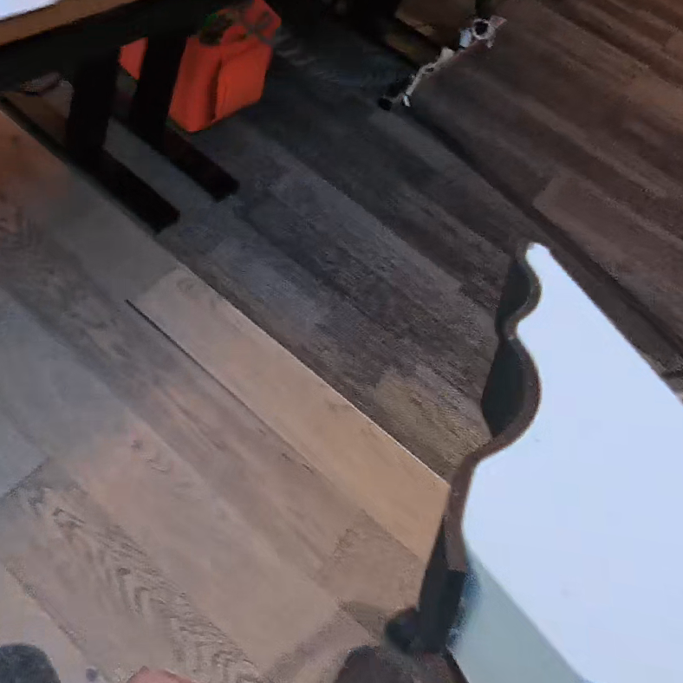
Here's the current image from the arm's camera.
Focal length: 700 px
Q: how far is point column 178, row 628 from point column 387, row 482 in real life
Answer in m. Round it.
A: 0.5 m.
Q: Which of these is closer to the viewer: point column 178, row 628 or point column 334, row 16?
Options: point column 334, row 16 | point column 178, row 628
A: point column 178, row 628
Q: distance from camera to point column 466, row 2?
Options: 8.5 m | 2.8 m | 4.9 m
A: 2.8 m
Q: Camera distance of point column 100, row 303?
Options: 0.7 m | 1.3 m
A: 1.3 m
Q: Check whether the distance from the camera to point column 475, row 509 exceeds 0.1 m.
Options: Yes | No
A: No
